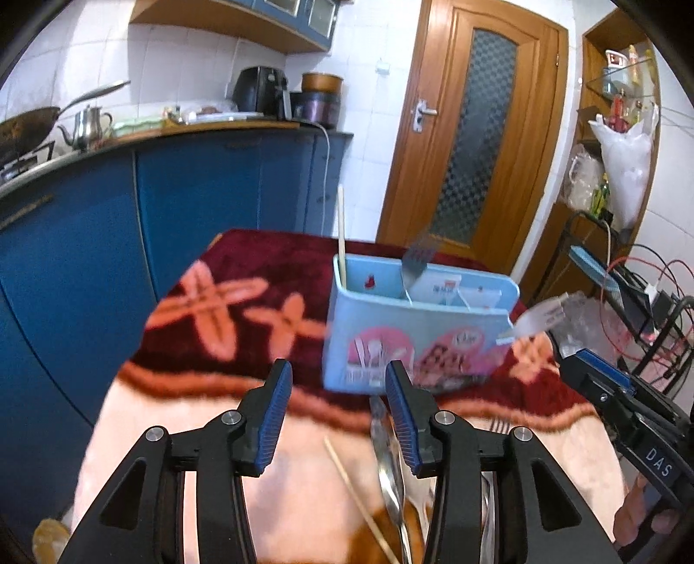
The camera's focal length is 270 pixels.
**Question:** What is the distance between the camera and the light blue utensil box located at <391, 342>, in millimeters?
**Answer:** Roughly 199 mm.

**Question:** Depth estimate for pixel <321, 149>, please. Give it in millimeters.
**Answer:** Roughly 1146 mm.

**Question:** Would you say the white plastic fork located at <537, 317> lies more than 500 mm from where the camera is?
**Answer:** Nope.

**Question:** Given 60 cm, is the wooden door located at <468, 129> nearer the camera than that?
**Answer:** Nope.

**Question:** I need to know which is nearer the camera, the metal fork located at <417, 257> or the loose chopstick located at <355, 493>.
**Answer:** The loose chopstick.

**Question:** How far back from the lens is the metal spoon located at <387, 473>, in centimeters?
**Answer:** Roughly 17 cm.

